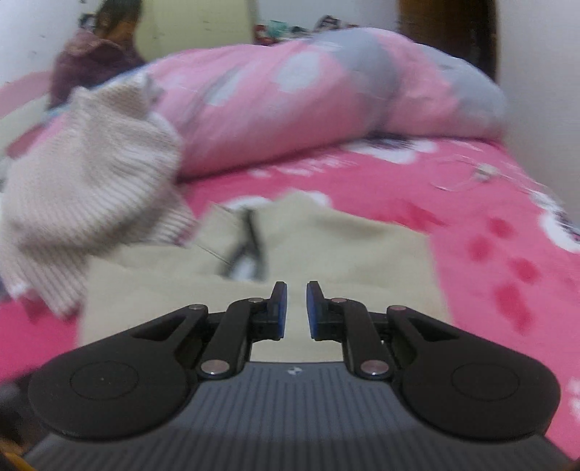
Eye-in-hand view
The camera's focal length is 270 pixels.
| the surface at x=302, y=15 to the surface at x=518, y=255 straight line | 229.2 centimetres |
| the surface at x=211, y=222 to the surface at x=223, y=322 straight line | 31.4 centimetres |
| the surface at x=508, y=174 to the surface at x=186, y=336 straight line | 64.4 centimetres |
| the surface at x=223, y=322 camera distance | 7.6 centimetres |
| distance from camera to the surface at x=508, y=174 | 44.9 centimetres |
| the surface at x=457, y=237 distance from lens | 33.8 centimetres |
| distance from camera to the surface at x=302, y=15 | 173.6 centimetres |
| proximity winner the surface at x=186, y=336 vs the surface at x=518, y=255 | the surface at x=186, y=336 |
